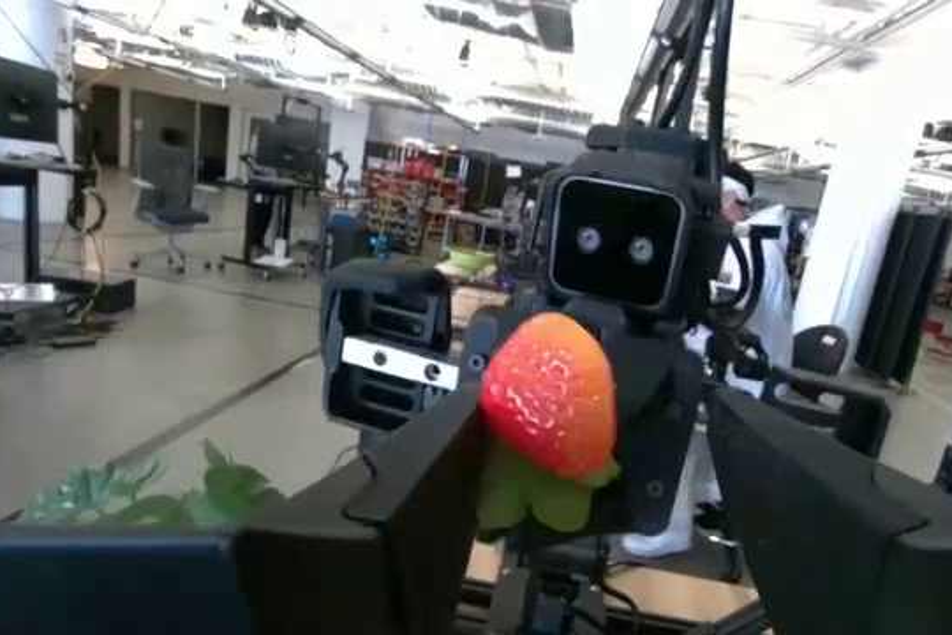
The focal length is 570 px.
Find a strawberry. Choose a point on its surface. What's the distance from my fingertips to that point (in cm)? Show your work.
Where the fingertips would meet: pixel (602, 422), depth ≈ 11.0 cm
Strawberry: pixel (549, 408), depth ≈ 9.9 cm
Ahead = object depth − fingertip depth = 9.9 − 11.0 = -1.1 cm
Right of the fingertips ≈ -1.0 cm
Down from the fingertips ≈ -0.4 cm
Distance = √(ahead² + right² + down²) = √((-1.1)² + (-1.0)² + (-0.4)²) = 1.5 cm
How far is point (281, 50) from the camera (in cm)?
499.7
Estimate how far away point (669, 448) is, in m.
0.17
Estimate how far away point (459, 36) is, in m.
5.04
